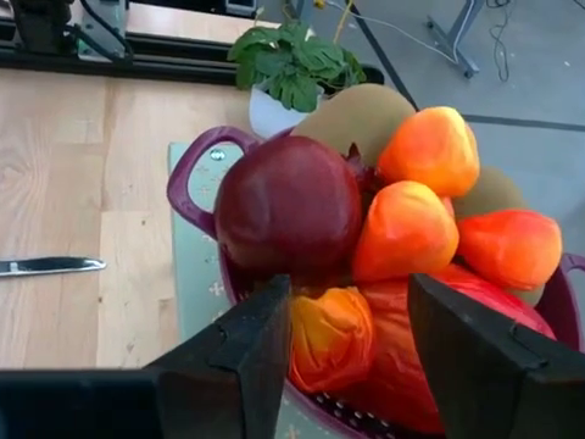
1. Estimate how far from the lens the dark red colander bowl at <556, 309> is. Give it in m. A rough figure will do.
Roughly 0.16 metres.
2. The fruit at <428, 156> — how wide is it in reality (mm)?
Roughly 30 millimetres.
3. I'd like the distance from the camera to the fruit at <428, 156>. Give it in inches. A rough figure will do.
Roughly 5 inches.
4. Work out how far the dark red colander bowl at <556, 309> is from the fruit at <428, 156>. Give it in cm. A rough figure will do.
Roughly 10 centimetres.
